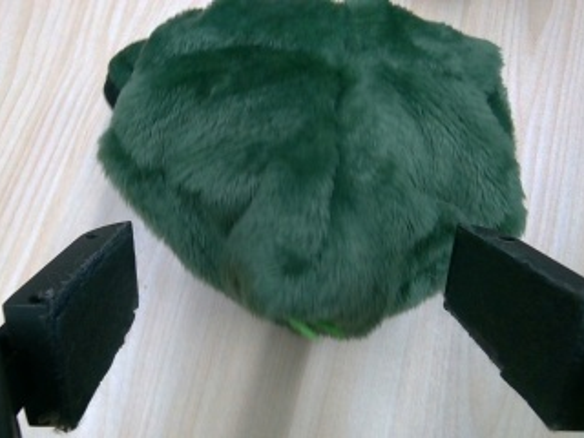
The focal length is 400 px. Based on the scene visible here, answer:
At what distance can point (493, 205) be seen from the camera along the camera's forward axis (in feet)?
0.39

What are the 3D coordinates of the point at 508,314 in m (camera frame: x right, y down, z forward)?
(0.043, 0.019, 0.083)

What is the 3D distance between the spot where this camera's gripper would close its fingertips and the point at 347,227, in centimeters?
1.9

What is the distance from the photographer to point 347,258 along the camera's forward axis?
0.12m

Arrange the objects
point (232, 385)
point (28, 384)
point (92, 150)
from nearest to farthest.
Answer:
point (28, 384) → point (232, 385) → point (92, 150)

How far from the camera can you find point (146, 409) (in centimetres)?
17.0

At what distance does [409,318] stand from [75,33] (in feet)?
0.77

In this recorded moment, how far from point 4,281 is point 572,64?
1.014 feet

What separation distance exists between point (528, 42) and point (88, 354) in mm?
252

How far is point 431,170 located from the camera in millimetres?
130

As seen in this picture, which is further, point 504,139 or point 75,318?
point 504,139

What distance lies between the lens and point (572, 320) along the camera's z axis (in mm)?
69

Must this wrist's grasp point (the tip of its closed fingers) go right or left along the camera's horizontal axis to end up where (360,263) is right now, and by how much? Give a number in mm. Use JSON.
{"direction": "right", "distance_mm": 21}

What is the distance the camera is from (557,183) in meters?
0.20

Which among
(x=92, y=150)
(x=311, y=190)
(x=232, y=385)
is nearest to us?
(x=311, y=190)

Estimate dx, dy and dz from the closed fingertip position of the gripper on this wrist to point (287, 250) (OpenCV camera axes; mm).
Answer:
(-1, 2, 4)

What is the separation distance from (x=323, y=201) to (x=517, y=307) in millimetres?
57

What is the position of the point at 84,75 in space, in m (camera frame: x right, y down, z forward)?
(-0.115, -0.079, 0.209)

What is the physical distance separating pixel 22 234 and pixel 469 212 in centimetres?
19.9

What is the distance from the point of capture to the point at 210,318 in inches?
7.11

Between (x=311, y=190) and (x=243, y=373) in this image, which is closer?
(x=311, y=190)

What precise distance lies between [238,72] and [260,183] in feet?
0.12

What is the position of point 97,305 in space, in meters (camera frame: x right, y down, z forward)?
(-0.039, 0.017, 0.076)

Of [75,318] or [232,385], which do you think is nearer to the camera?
[75,318]

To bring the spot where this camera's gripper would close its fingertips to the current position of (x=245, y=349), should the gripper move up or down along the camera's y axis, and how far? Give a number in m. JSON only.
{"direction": "down", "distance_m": 0.052}

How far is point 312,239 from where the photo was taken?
0.388 feet

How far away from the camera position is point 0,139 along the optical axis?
19.9cm
